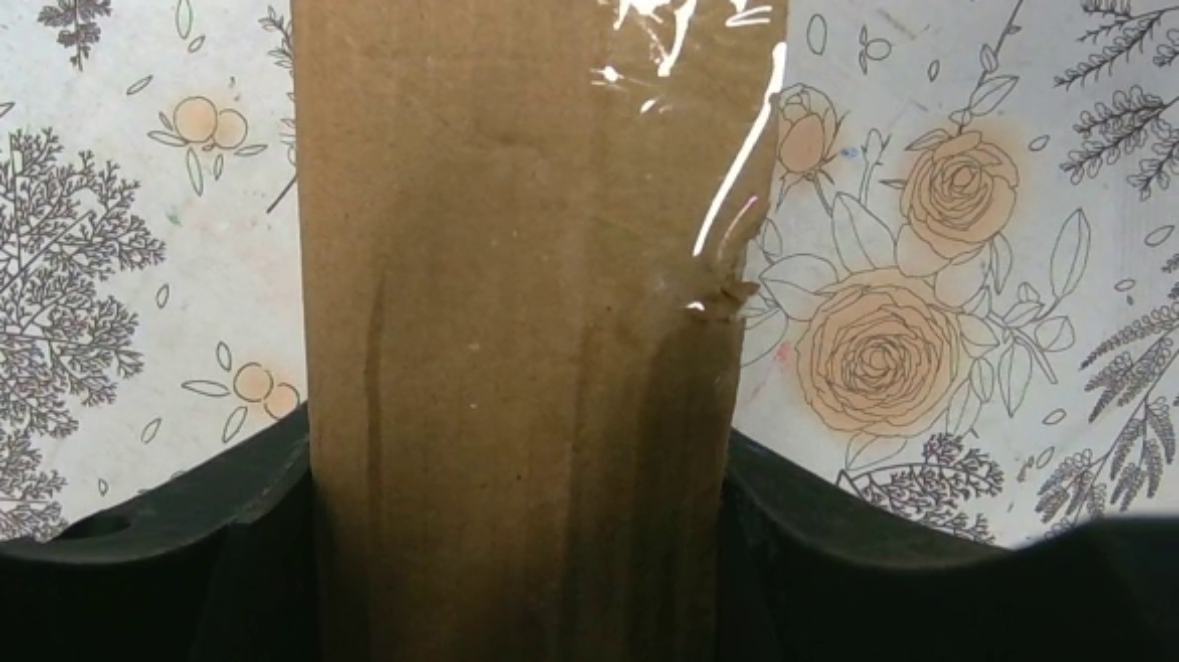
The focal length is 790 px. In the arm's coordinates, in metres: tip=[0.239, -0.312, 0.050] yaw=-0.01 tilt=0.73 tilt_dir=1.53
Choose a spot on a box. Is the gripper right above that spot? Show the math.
Box: at (518, 300)
Spot straight below the gripper: (512, 382)
Error right in the image ≈ 0.001 m
Error up in the image ≈ 0.026 m
Image right, in the arm's axes = (cos(yaw), sin(yaw)) = (cos(-0.01), sin(-0.01)) = (1.000, -0.010)
Image up, in the arm's axes = (-sin(yaw), cos(yaw)) = (0.010, 1.000)
Move = error right × image right + error up × image up = 0.001 × (1.000, -0.010) + 0.026 × (0.010, 1.000) = (0.001, 0.026) m
Target = tip + move = (0.239, -0.312) + (0.001, 0.026) = (0.240, -0.286) m
Distance to move = √(0.001² + 0.026²) = 0.026 m
Lined up (within 0.02 m)? 0.026 ≥ 0.02, so no
